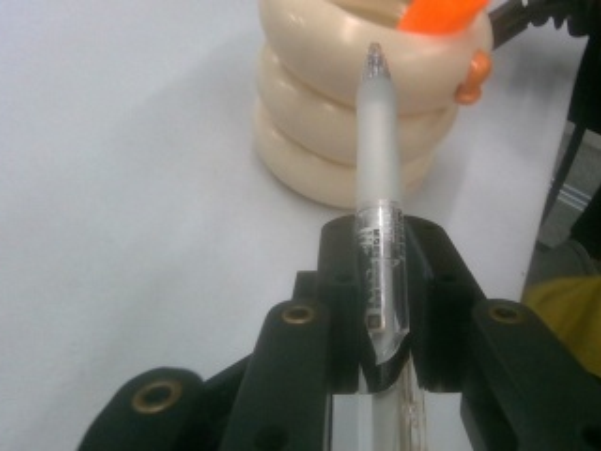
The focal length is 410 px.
The translucent white pen located at 376,177 appears at a camera distance of 120 millimeters.
Measured from the camera, the spot at 177,89 is 256 millimeters away.
The 3D distance between the spot at 472,83 and the translucent white pen located at 376,177 comes to 73 millimeters.
In camera coordinates, the spot at 205,106 has a depth of 252 millimeters.
The spot at 513,106 sits 305 millimeters from the camera.
The spot at 57,324 has a depth from the camera of 170 millimeters.
The spot at 472,83 lies at roughly 157 millimeters from the camera.
